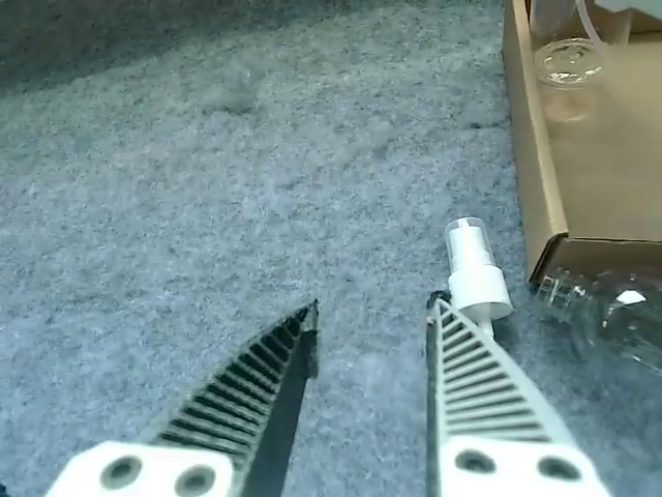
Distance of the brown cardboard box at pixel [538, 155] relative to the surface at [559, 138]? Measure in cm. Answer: Approximately 6.1cm.
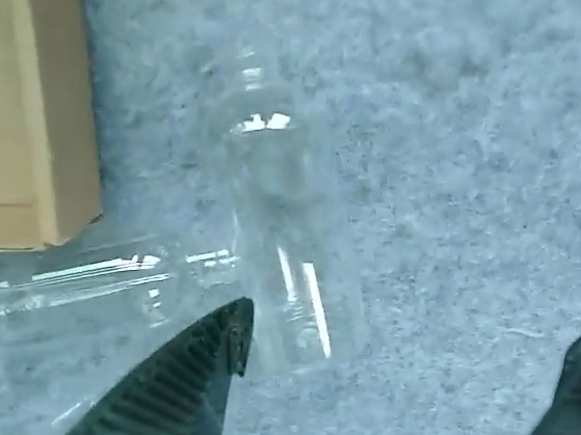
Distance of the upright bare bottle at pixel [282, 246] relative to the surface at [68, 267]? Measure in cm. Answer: Approximately 8.8cm.
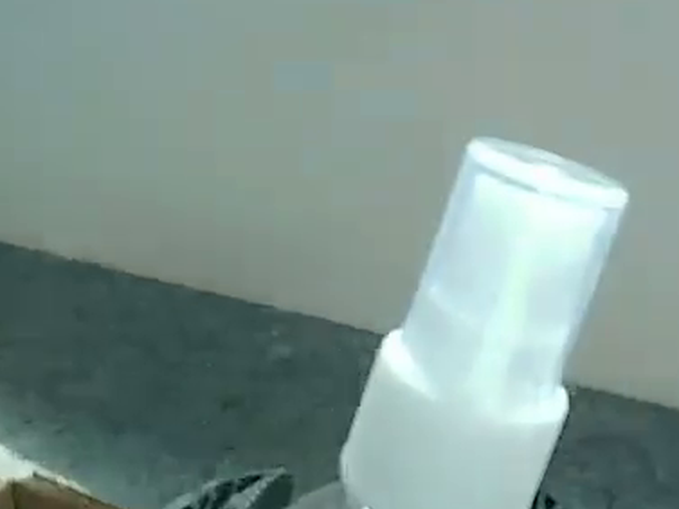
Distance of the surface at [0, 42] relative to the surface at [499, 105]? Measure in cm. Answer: Approximately 20.2cm.
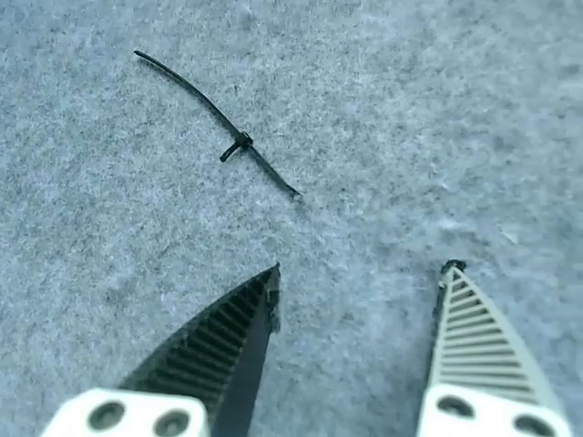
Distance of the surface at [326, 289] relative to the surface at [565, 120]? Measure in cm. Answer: Approximately 8.6cm.
